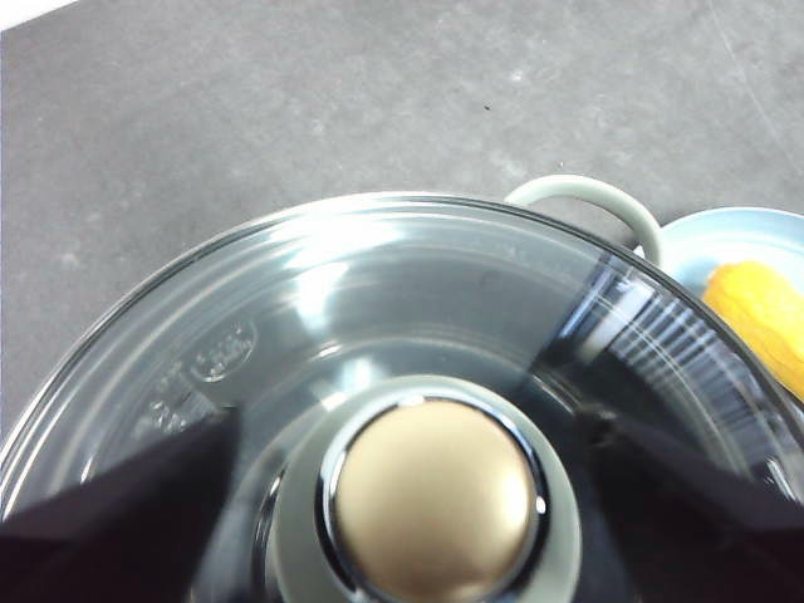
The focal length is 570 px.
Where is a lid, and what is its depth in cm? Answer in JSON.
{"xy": [509, 319], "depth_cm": 21.7}
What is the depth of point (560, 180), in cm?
24.3
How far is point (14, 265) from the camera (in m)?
0.36
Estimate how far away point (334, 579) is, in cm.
11.2
